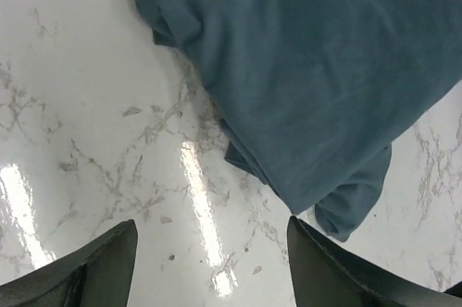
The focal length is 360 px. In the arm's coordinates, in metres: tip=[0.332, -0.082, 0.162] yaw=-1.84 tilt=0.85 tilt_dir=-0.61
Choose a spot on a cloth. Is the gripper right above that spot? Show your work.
Cloth: at (320, 56)
Spot straight below the gripper: (142, 189)
Error right in the image ≈ 0.133 m
Error up in the image ≈ 0.105 m
Image right, in the arm's axes = (cos(yaw), sin(yaw)) = (cos(-1.84), sin(-1.84)) = (-0.266, -0.964)
Image up, in the arm's axes = (-sin(yaw), cos(yaw)) = (0.964, -0.266)
Move = error right * image right + error up * image up = 0.133 * (-0.266, -0.964) + 0.105 * (0.964, -0.266) = (0.066, -0.156) m
New position = tip + move = (0.332, -0.082) + (0.066, -0.156) = (0.398, -0.238) m
Distance to move = sqrt(0.066^2 + (-0.156)^2) = 0.169 m
Lined up (within 0.02 m)? 0.169 >= 0.02, so no
